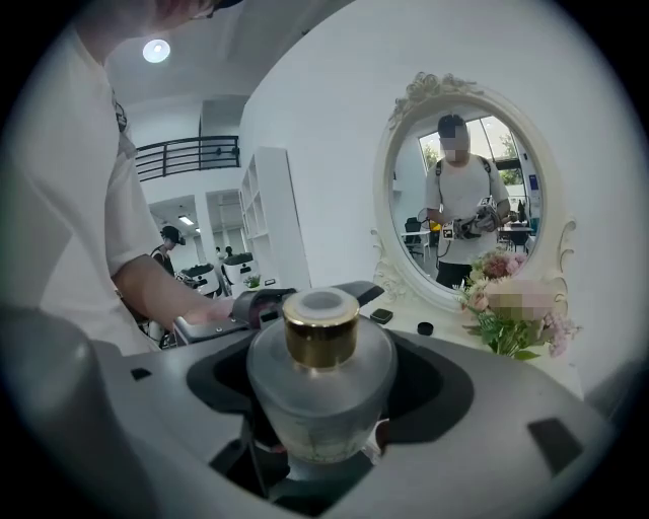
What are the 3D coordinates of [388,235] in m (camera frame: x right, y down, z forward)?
(0.224, -0.078, 0.505)

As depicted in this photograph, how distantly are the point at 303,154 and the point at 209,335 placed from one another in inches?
40.67

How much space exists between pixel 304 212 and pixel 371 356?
102.3 cm

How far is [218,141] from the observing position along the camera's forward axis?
2.372 m

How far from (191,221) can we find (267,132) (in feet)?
10.053

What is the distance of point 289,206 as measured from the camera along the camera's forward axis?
1079mm

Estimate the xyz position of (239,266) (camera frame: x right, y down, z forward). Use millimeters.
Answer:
(-1223, 117, 2049)

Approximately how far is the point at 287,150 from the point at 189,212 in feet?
10.928

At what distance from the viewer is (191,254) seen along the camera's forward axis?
293.9 centimetres

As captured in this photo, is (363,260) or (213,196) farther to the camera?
(213,196)

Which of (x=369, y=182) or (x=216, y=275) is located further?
(x=216, y=275)

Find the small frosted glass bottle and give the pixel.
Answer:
(318, 390)

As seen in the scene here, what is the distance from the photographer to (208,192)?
7.603 ft

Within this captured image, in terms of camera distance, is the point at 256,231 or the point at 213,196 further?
the point at 213,196

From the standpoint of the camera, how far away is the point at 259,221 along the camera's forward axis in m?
1.210

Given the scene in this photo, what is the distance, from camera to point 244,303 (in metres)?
0.128

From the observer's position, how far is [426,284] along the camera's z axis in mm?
436

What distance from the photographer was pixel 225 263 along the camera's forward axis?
80.06 inches
